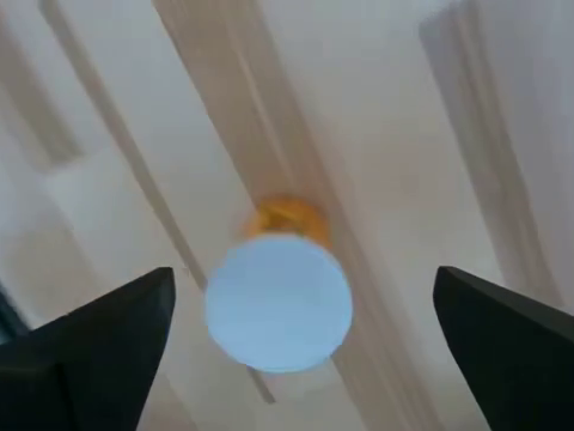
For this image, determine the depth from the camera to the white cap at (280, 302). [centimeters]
Maybe 12 cm.
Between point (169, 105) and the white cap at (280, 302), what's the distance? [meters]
It comes to 0.10 m.
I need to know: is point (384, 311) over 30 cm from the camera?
No.
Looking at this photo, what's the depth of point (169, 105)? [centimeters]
Roughly 17 cm from the viewpoint.
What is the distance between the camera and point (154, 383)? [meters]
Close to 0.21 m.
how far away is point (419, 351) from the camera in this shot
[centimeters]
20 cm from the camera.
